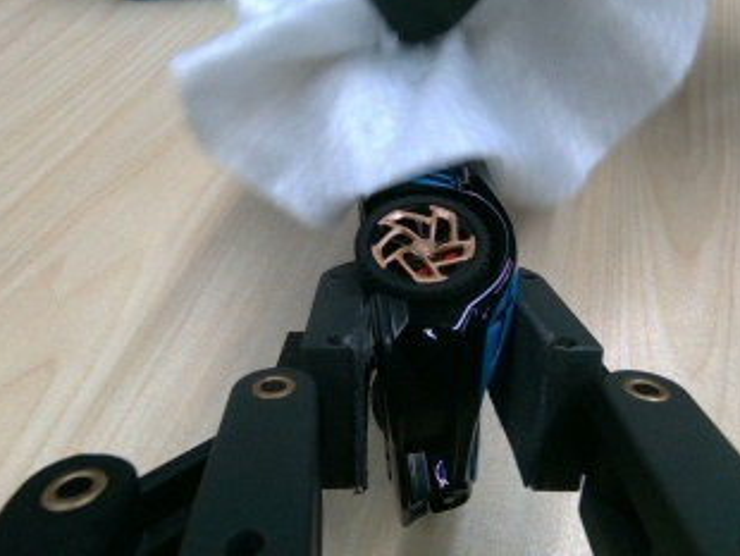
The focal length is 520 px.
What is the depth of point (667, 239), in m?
0.171
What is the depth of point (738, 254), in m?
0.167
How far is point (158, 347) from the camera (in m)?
0.146
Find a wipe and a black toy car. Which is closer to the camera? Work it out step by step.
Wipe: at (335, 108), depth ≈ 10.2 cm
Black toy car: at (435, 239), depth ≈ 7.8 cm
Depths: 7.8 < 10.2
Closer: black toy car
